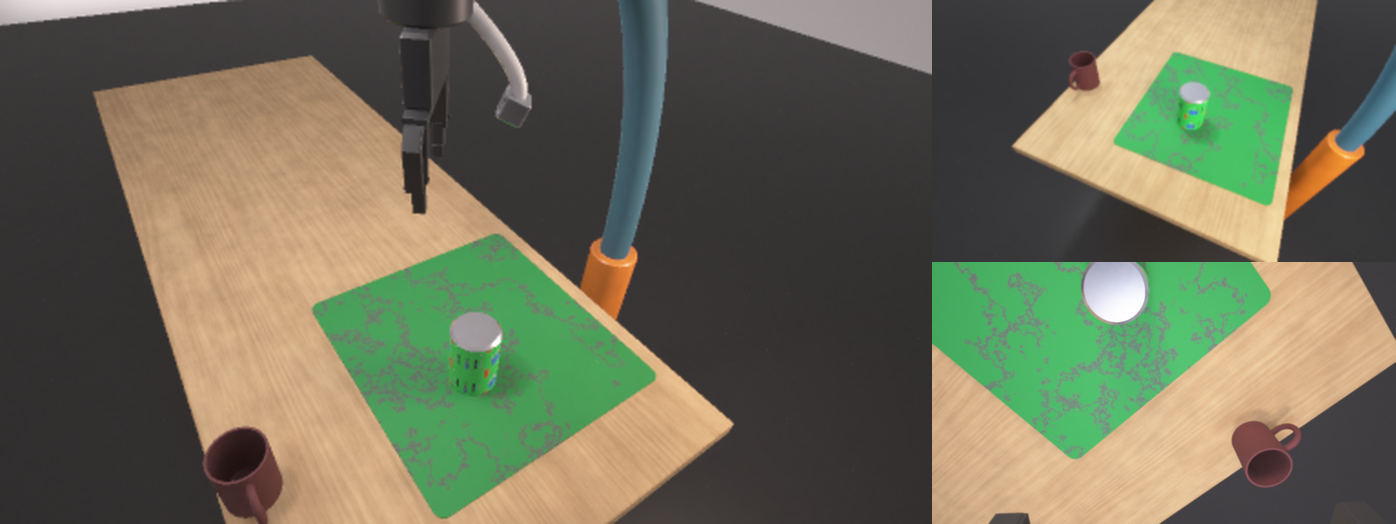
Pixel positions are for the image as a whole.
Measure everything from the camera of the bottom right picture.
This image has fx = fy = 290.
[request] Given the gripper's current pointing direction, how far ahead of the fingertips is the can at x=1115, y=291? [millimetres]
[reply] 269
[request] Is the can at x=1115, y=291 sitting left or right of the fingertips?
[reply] left
